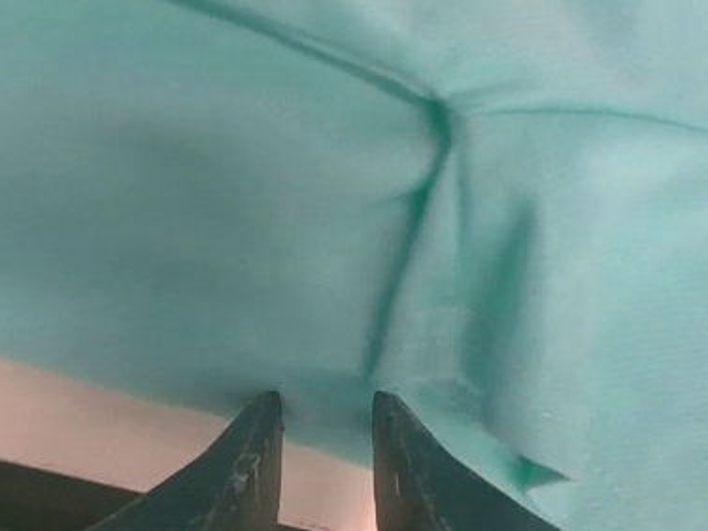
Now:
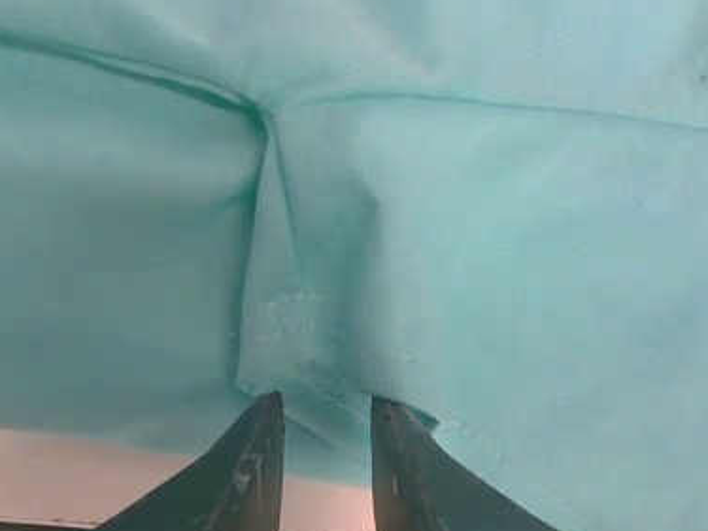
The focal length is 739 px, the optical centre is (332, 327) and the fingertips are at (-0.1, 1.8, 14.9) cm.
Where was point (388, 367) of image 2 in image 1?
[528, 394]
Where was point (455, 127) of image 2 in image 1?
[649, 150]
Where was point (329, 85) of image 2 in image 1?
[526, 92]
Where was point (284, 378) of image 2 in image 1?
[423, 388]
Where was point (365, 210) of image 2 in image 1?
[535, 229]
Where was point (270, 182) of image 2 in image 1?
[446, 188]
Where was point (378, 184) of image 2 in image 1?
[556, 203]
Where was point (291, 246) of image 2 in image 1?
[454, 257]
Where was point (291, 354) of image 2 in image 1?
[434, 365]
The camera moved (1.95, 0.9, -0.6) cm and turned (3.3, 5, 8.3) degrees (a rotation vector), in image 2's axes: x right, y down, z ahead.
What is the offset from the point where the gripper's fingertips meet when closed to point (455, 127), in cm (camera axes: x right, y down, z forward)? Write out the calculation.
In image 1: (649, 150)
Lens distortion: small
Without the rotation = (649, 150) rotated by (-3.3, -5, -8.3) degrees = (548, 162)
Disparity in x = 548 - 455 = 93 px
Pixels from centre = 548 - 332 = 216 px
Depth = (focal length × move right - pixels from centre × move ahead) / disparity = (739 × 1.95 - 216 × (-0.6)) / 93 = (1441.05 - (-129.6)) / 93 = 1570.65 / 93 = 16.9 cm
Right of the camera = (x - centre x) × depth / focal length = (455 - 332) × 16.9 / 739 = 2.8 cm
Down from the camera = (y - centre y) × depth / focal length = (127 - 327) × 16.9 / 739 = -4.6 cm
From the fingertips = (right, down, depth) - fingertips = (2.8, -4.6, 16.9) - (-0.1, 1.8, 14.9) = (2.9, -6.4, 2.0) cm
Between the fingers? no
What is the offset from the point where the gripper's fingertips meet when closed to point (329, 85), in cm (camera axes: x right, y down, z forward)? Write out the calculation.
In image 1: (526, 92)
Lens distortion: small
Without the rotation = (526, 92) rotated by (-3.3, -5, -8.3) degrees = (425, 121)
Disparity in x = 425 - 329 = 96 px
Pixels from centre = 425 - 332 = 93 px
Depth = (focal length × move right - pixels from centre × move ahead) / disparity = (739 × 1.95 - 93 × (-0.6)) / 96 = (1441.05 - (-55.8)) / 96 = 1496.85 / 96 = 15.6 cm
Right of the camera = (x - centre x) × depth / focal length = (329 - 332) × 15.6 / 739 = -0.1 cm
Down from the camera = (y - centre y) × depth / focal length = (85 - 327) × 15.6 / 739 = -5.1 cm
From the fingertips = (right, down, depth) - fingertips = (-0.1, -5.1, 15.6) - (-0.1, 1.8, 14.9) = (0.0, -6.9, 0.7) cm
Between the fingers? no
